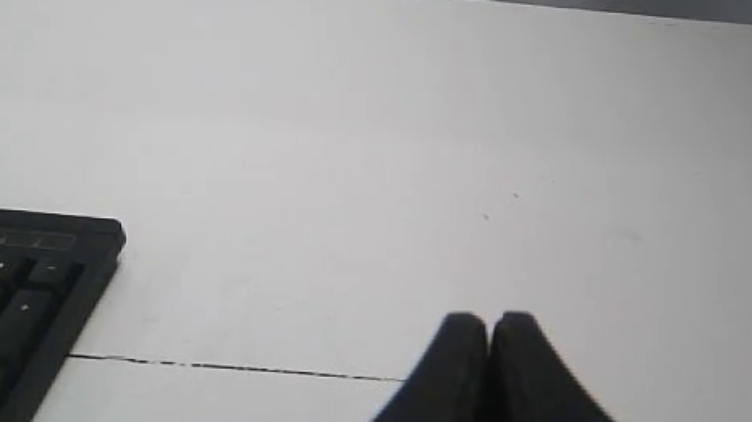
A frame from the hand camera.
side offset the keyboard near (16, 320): 6.8 in left
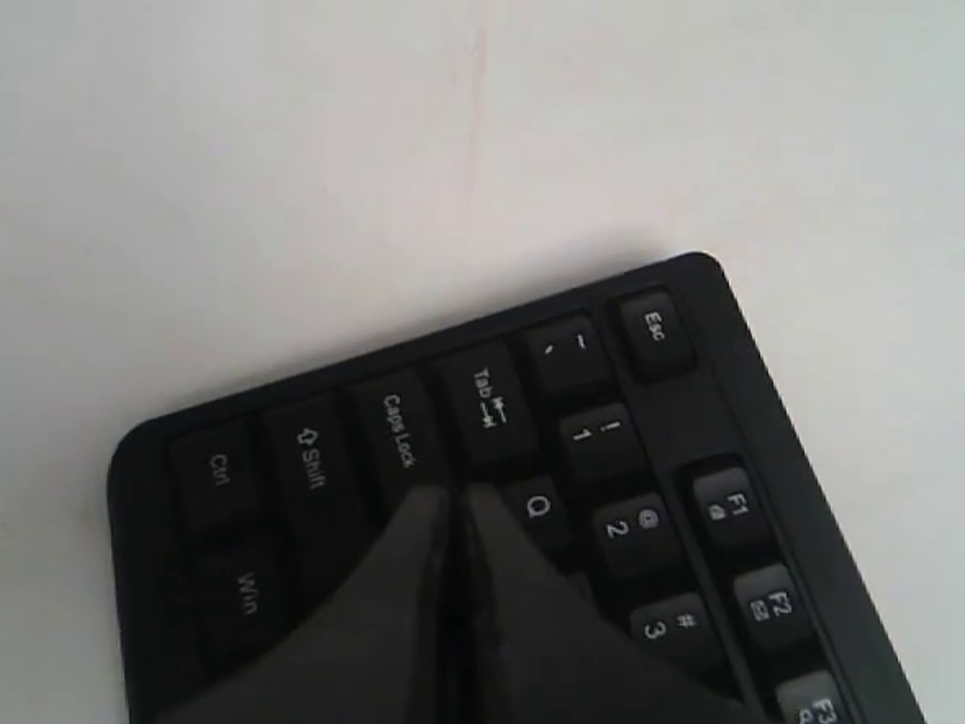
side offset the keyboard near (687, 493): 1.9 in right
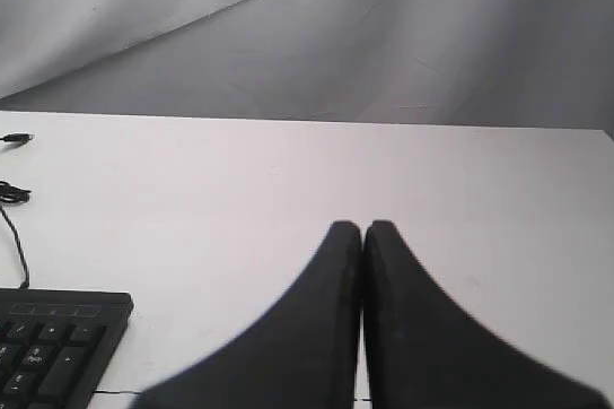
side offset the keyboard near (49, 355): 6.9 in left
